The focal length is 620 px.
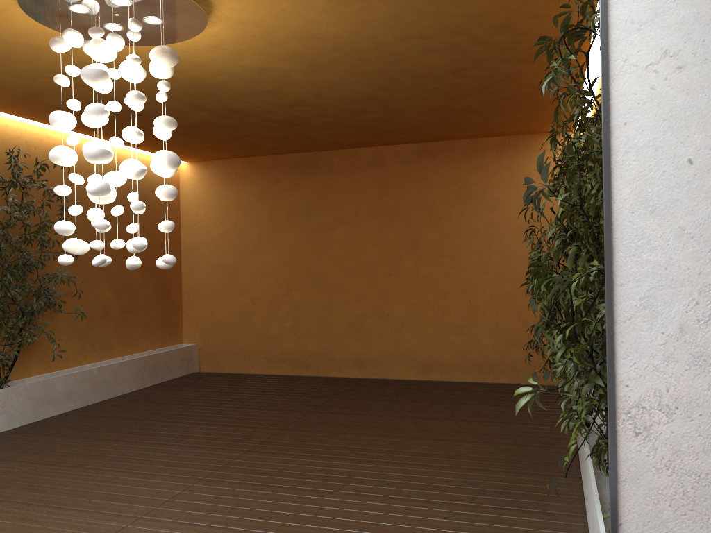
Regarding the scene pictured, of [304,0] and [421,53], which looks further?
[421,53]

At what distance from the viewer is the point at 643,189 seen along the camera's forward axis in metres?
1.80

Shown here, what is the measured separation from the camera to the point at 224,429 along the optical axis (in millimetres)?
5579

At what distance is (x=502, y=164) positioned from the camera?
7479mm

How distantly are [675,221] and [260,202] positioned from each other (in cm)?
710

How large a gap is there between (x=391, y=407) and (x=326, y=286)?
93.1 inches

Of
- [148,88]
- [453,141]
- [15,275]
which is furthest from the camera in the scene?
[453,141]

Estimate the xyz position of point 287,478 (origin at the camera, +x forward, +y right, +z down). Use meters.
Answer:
(4.25, -0.47, 1.46)

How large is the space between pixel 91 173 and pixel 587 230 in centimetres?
636

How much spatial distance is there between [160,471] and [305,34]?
10.6 ft

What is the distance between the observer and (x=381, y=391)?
23.3 ft

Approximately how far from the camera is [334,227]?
8.15m

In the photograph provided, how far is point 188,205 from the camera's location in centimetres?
882

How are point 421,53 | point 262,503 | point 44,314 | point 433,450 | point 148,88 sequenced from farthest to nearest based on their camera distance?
point 44,314, point 148,88, point 433,450, point 421,53, point 262,503

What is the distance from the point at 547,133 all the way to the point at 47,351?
611 cm

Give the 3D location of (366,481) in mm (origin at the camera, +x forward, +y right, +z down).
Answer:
(4144, 77, 1451)

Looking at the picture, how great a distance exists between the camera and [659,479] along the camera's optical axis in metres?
1.79

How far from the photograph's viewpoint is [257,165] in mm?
8484

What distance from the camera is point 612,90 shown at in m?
1.82

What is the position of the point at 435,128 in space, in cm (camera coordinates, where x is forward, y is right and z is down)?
(694, 90, -156)

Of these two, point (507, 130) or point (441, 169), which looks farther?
point (441, 169)

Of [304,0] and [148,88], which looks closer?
[304,0]

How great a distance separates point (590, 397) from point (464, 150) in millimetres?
5652
